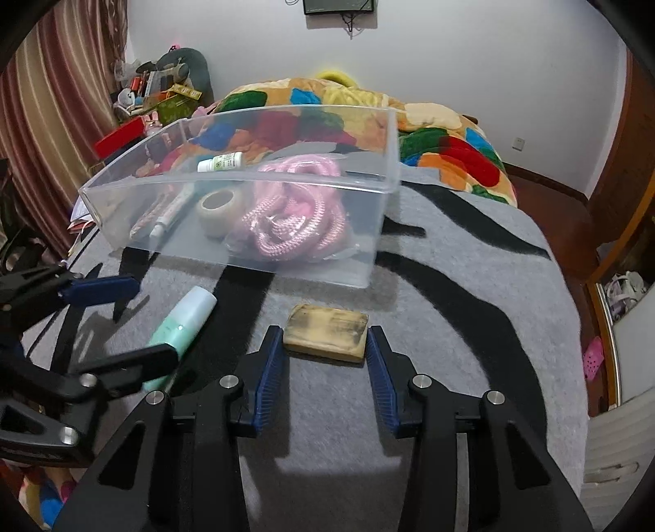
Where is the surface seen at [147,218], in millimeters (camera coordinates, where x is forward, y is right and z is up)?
(148, -126, 38)

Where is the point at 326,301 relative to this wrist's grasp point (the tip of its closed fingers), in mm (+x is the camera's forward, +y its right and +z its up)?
(16, 2, 19)

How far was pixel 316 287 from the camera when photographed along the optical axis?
0.153 metres

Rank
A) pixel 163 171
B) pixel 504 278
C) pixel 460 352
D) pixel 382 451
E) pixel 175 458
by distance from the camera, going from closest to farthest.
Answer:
pixel 175 458 → pixel 382 451 → pixel 460 352 → pixel 504 278 → pixel 163 171

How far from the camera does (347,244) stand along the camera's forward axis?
127 millimetres

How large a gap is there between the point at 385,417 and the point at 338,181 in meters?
0.093

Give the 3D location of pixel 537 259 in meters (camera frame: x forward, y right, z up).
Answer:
(0.153, 0.180, 0.010)

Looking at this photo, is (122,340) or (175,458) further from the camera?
(122,340)

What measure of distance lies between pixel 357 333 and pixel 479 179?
1.676 ft

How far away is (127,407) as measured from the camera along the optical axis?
0.325 feet

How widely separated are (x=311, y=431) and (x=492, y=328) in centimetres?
11.5

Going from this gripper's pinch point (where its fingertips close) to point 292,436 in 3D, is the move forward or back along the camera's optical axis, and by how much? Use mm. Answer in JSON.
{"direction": "back", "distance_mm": 32}

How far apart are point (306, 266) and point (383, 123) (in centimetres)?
16.0

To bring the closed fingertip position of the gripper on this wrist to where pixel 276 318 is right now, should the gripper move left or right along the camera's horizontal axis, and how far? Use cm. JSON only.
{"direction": "left", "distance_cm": 2.7}

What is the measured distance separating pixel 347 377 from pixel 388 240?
102 mm

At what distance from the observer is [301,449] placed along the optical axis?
3.65 inches

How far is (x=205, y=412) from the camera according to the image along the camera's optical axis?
61mm

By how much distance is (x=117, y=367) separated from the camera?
0.076 meters

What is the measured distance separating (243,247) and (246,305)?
3.5 centimetres

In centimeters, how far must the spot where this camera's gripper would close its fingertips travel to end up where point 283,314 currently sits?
2.9

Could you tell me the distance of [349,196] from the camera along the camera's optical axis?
0.104 meters

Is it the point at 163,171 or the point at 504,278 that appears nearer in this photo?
the point at 504,278

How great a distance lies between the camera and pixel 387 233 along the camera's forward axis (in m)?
0.181

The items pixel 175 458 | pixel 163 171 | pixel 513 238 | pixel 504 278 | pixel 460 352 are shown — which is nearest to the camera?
pixel 175 458

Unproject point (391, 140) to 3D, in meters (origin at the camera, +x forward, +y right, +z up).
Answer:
(0.131, 0.041, 0.078)

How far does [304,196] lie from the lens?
0.359 feet

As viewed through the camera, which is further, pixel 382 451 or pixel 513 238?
pixel 513 238
